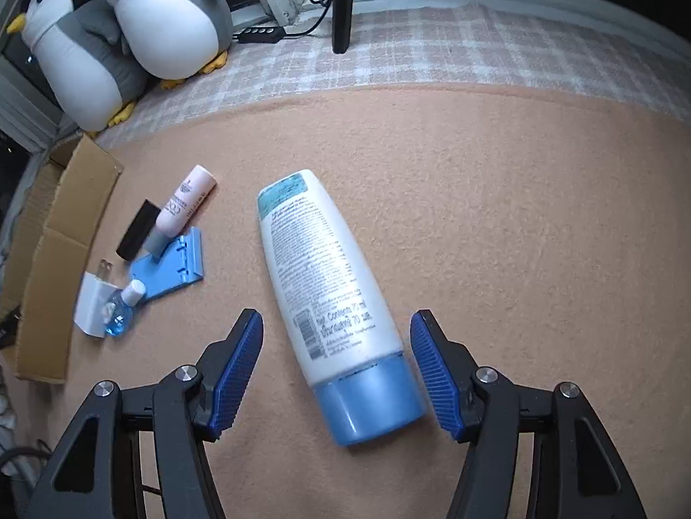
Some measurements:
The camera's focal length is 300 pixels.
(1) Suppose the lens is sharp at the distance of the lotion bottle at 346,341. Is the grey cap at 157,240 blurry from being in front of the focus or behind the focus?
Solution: behind the focus
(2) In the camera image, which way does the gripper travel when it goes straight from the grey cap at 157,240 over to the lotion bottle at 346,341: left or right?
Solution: right
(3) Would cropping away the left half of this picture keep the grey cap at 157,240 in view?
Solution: no
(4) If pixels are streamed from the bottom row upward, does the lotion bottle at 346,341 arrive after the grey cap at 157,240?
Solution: no
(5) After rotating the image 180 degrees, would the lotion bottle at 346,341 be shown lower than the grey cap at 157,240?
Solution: no
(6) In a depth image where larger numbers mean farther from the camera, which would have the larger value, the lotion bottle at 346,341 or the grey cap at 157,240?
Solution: the grey cap
